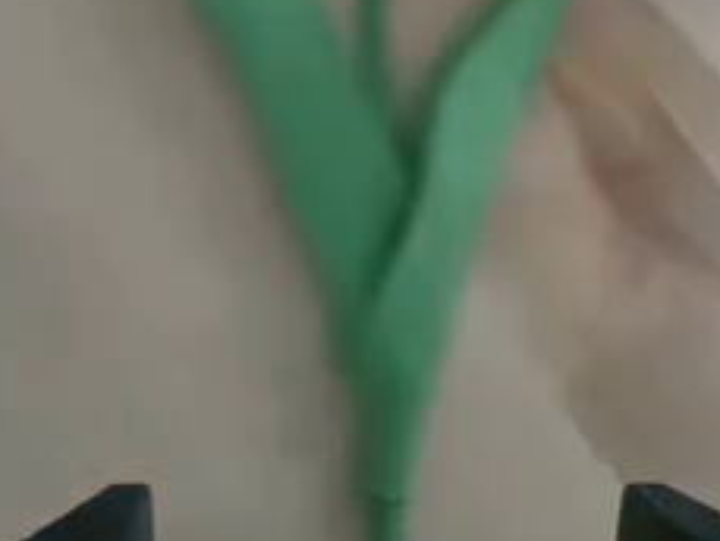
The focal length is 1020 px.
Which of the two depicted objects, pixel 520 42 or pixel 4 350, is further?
pixel 520 42

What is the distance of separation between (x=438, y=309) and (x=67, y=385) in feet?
0.176

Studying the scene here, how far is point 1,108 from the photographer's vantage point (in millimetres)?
151

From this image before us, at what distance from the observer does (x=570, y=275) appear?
155 mm

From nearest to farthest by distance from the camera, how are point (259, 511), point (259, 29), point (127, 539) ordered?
point (127, 539), point (259, 511), point (259, 29)

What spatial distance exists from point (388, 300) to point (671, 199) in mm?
49

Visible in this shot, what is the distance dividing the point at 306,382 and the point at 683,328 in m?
0.057

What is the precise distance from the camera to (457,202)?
15.5 centimetres

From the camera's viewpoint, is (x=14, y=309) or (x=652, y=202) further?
(x=652, y=202)

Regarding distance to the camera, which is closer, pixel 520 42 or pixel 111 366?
pixel 111 366

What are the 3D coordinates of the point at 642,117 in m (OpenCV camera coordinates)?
(0.045, -0.024, 0.166)

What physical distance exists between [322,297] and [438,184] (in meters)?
0.025

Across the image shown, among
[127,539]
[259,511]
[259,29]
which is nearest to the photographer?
[127,539]

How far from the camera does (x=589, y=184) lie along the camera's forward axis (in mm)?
161

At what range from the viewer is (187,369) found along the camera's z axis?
141 mm

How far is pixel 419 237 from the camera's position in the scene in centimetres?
15.2

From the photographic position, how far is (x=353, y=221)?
0.151 metres

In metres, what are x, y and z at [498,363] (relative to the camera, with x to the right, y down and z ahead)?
(0.020, 0.014, 0.149)

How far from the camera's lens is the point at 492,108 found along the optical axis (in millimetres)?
161

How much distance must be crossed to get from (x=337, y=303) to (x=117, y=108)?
0.044m

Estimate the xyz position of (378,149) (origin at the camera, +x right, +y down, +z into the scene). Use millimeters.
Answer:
(3, -18, 155)

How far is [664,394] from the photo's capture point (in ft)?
0.493
